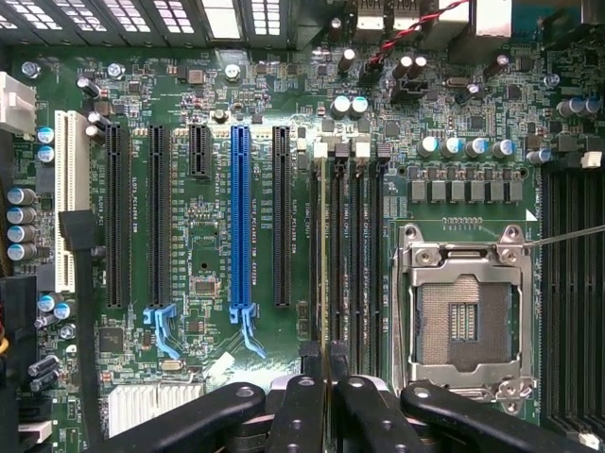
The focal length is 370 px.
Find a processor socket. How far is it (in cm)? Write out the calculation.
Position in the image: (460, 313)
Endpoints: (391, 317), (531, 320)
Apparent size = √((531 - 391)² + (320 - 317)²) = 140 px
Real size ≈ 7.7 cm
Depth = focal length × real size / apparent size = 370 × 7.7 / 140 = 20.4 cm
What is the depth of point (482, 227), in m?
0.198
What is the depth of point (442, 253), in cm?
19.5
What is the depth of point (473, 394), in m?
0.193
